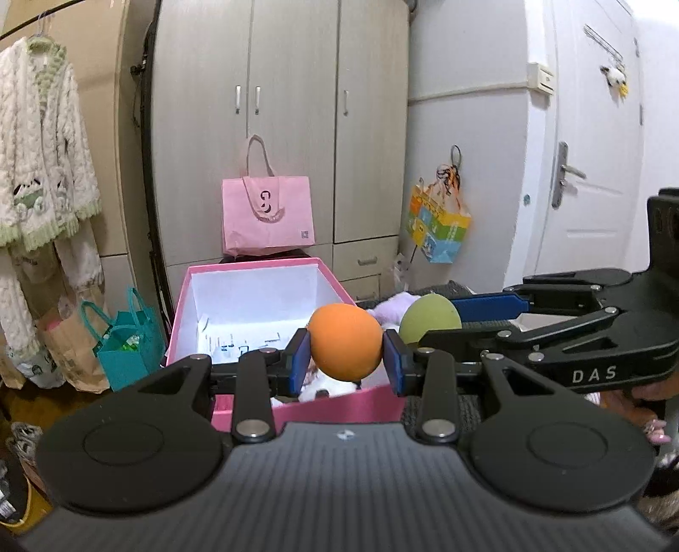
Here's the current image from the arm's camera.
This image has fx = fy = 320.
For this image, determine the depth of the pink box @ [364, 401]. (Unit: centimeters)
23.5 cm.
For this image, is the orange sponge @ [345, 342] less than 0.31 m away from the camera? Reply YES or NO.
YES.
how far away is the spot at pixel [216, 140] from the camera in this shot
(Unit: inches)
39.4 in.
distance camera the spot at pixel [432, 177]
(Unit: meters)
1.238 m.
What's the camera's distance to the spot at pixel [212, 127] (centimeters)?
98.0 cm.
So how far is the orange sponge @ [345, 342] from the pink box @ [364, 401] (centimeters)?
11.9 cm.
